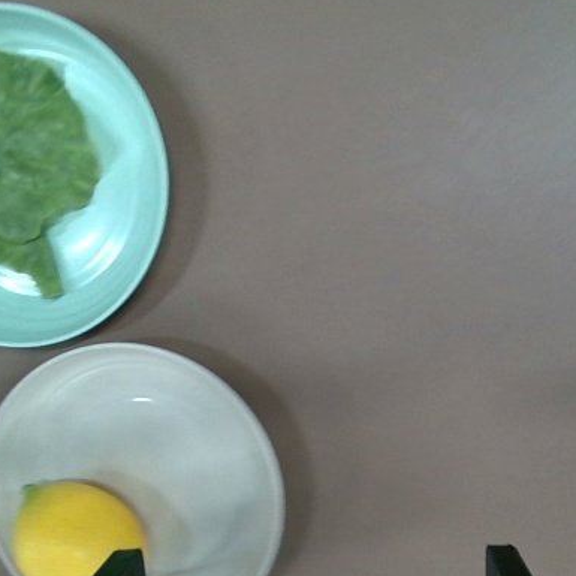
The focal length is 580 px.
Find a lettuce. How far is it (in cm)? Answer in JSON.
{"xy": [17, 160], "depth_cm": 35.2}
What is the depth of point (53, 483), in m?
0.360
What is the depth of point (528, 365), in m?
0.354
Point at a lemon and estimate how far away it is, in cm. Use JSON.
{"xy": [71, 521], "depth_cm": 33.9}
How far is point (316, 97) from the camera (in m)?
0.344
